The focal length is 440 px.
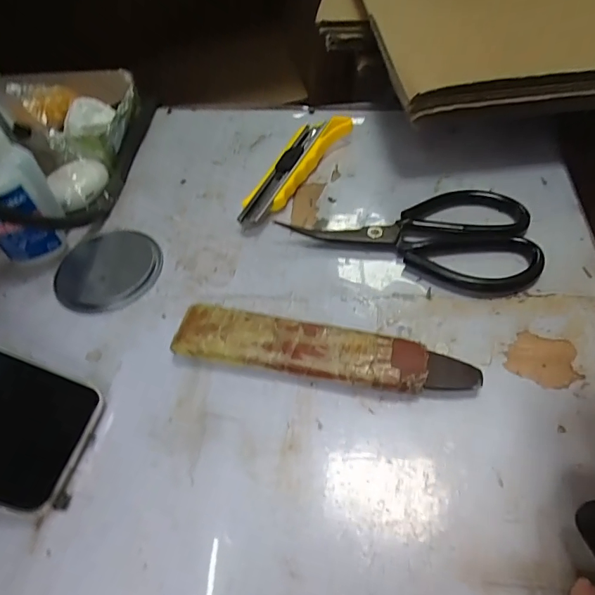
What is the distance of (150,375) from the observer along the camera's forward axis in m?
0.287

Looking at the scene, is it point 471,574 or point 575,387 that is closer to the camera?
point 471,574

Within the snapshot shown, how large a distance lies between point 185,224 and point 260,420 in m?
0.189

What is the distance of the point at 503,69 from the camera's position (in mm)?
749

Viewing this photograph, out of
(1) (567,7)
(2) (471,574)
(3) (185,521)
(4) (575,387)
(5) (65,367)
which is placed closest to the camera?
(2) (471,574)

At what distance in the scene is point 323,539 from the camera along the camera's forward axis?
0.734 feet

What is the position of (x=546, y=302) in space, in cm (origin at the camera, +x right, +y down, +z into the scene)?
(16.8, 0.3, 29.8)

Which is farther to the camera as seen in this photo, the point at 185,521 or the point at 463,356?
the point at 463,356

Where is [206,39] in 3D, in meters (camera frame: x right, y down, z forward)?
(-0.218, -0.619, 1.060)

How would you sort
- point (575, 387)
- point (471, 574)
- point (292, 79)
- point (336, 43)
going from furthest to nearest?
point (292, 79), point (336, 43), point (575, 387), point (471, 574)

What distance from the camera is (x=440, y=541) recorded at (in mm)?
219

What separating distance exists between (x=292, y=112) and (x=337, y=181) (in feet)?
0.413

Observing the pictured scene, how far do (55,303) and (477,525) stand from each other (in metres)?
0.314

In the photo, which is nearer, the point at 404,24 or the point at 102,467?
the point at 102,467

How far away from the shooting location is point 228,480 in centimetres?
24.3

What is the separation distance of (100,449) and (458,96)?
0.345 m

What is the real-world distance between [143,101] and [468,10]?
1.465ft

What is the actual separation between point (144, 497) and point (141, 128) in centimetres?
36.4

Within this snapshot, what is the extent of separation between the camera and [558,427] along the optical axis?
0.248 metres

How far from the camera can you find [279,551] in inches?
8.71

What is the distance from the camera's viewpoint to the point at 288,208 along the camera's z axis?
37.7cm

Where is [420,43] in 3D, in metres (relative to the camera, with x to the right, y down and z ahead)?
(0.199, -0.409, 0.712)

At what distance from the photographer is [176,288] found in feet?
1.086
